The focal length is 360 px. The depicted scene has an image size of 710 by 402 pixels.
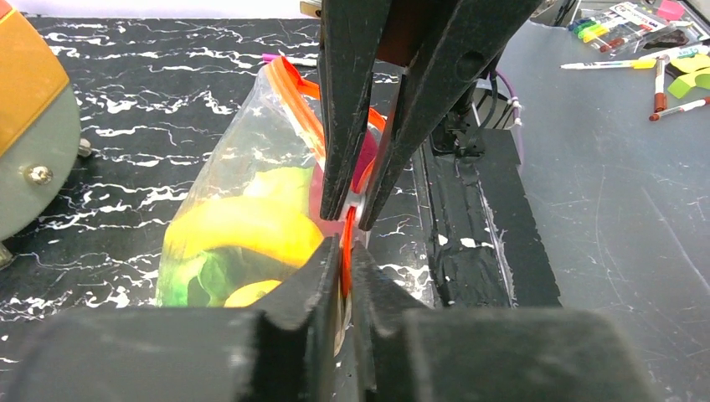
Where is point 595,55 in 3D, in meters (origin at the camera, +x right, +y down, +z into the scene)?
(0.427, -0.257, 0.617)

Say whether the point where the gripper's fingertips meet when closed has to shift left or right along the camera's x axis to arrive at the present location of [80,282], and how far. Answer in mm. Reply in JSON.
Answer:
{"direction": "left", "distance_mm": 274}

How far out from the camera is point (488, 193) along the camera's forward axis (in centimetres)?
44.2

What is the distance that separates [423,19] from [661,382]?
15.78 inches

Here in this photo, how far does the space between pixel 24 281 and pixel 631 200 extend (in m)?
0.70

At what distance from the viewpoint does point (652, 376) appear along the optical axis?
33.0 cm

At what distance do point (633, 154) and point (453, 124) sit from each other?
0.25 metres

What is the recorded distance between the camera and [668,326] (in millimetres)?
359

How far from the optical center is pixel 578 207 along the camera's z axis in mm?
437

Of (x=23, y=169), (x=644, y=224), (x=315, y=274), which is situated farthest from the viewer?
(x=644, y=224)

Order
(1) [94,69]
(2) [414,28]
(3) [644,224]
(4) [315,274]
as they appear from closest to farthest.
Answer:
(4) [315,274], (2) [414,28], (3) [644,224], (1) [94,69]

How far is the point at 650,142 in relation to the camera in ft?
1.65

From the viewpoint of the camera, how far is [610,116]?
53.2 centimetres

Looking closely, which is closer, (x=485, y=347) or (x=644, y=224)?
(x=485, y=347)

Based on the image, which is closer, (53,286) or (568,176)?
(53,286)

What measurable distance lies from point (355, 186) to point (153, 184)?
371 millimetres

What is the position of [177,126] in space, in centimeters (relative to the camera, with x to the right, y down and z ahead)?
(-23.7, -10.8, 49.8)

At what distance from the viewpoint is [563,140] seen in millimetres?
501

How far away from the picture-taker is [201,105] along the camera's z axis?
0.52 metres

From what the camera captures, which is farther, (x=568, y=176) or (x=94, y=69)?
(x=94, y=69)

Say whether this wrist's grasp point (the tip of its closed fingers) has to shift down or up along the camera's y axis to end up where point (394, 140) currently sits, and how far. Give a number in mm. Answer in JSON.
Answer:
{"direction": "up", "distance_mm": 42}

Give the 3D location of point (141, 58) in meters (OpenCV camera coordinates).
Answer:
(-0.336, -0.238, 0.583)

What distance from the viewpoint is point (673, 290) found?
1.249 feet

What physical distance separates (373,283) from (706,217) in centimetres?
54.4

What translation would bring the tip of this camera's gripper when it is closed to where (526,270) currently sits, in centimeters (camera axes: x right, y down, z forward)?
(19.2, 5.2, 23.6)

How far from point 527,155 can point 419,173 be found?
0.502 feet

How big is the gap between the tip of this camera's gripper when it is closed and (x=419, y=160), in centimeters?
34.8
